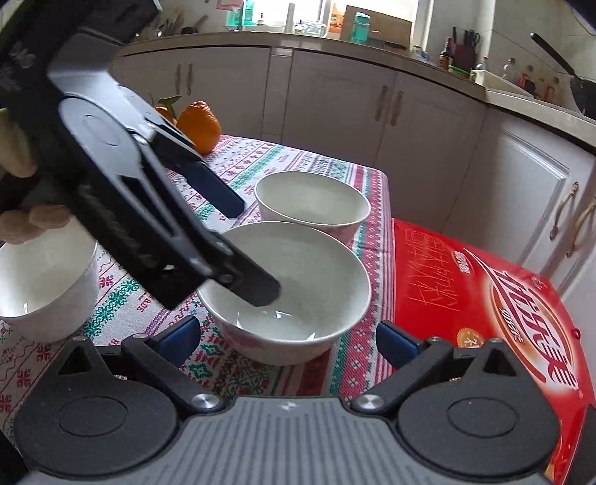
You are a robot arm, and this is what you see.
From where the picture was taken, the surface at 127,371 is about 7 cm away.
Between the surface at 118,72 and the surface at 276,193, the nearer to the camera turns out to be the surface at 276,193.
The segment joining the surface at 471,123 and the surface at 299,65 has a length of 67 cm.
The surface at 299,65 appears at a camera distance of 87 cm.
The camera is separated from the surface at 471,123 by 84 cm.
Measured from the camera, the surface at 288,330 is 19 cm away.
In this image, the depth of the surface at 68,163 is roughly 6 cm.
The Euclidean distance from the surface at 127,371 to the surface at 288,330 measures 13 cm.
